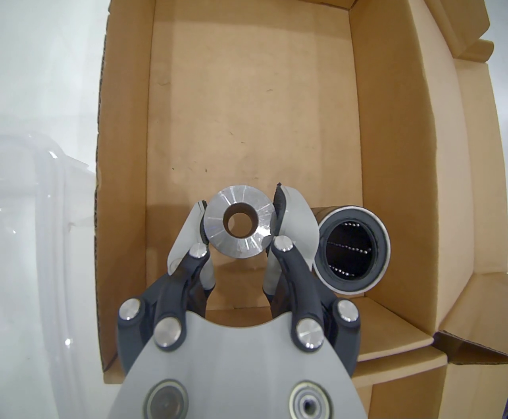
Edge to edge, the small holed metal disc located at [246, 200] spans 3.7 centimeters.
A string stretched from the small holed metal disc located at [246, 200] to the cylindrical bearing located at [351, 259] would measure 7.6 centimeters.
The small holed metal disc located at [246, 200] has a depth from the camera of 10.8 centimeters.
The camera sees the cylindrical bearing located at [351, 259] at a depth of 11.6 centimeters.
